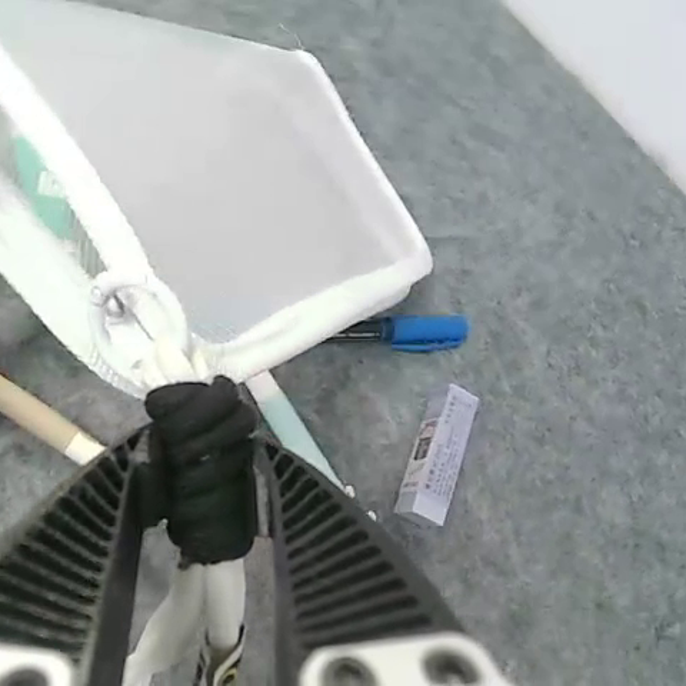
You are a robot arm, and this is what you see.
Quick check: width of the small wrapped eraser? 2.3 cm
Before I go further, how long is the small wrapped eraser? 6.5 cm
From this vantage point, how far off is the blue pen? 29.6 cm
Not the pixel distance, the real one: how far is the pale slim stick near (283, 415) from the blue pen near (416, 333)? 7.7 cm
